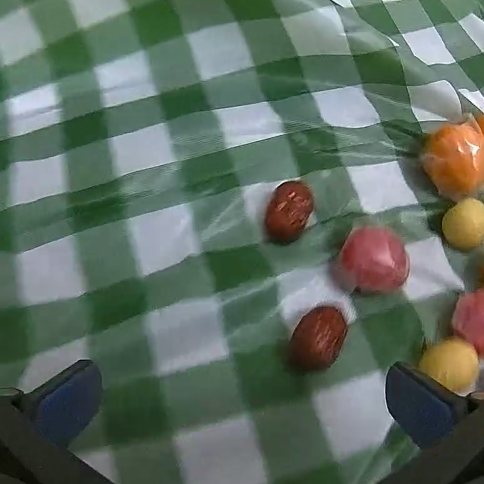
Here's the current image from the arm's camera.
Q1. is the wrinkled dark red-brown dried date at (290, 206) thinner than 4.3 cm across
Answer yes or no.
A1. Yes

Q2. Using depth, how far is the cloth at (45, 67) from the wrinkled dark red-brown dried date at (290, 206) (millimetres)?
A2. 182 mm

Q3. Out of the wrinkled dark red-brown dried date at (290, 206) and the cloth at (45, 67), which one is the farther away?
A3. The cloth

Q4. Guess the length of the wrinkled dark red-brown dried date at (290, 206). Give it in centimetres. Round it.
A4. 3 cm

